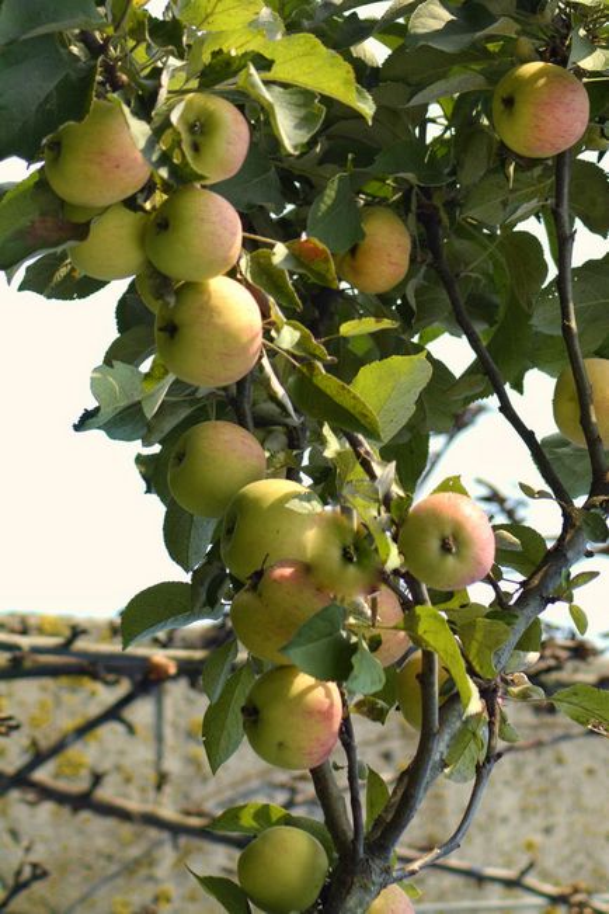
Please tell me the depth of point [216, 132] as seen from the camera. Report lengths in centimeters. The camera is 115 centimeters from point [216, 132].
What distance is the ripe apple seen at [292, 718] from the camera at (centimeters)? The camera is 117 centimeters from the ripe apple seen at [292, 718].
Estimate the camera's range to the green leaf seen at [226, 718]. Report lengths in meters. About 1.37 meters from the camera.
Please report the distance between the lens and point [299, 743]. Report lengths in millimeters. That's 1180 millimeters.
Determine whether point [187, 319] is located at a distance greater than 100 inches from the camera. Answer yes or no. no
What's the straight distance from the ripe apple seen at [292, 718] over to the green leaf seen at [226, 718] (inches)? About 8 inches.
